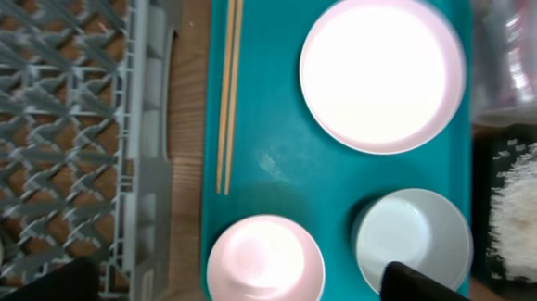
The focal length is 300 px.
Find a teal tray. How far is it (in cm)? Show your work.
Position in the image: (302, 179)
Edge pixels: (204, 155), (470, 168)
Span in the image = sqrt((470 - 204)**2 + (168 - 155)**2) = 266 px
Real span ~ 30.4 cm
Depth = focal length * real span / span in the image = 300 * 30.4 / 266 = 34.3 cm
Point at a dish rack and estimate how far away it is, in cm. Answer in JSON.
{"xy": [57, 167], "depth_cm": 34.1}
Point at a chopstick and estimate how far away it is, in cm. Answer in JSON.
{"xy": [228, 37], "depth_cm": 35.8}
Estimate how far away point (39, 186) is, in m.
0.334
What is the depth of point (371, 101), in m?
0.353
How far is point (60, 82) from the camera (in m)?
0.345
